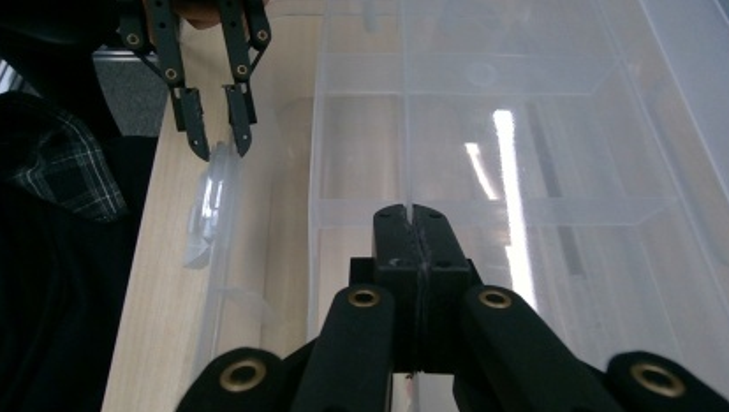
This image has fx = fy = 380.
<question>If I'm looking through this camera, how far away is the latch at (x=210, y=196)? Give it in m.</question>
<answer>0.216 m</answer>
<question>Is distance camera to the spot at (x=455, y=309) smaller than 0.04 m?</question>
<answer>No</answer>
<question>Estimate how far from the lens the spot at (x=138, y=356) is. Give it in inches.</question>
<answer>10.6 in</answer>
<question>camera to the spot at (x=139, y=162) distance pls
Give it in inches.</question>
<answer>15.0 in</answer>
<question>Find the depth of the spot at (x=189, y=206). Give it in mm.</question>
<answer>322 mm</answer>
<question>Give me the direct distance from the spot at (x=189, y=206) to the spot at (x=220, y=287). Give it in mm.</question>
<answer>145 mm</answer>
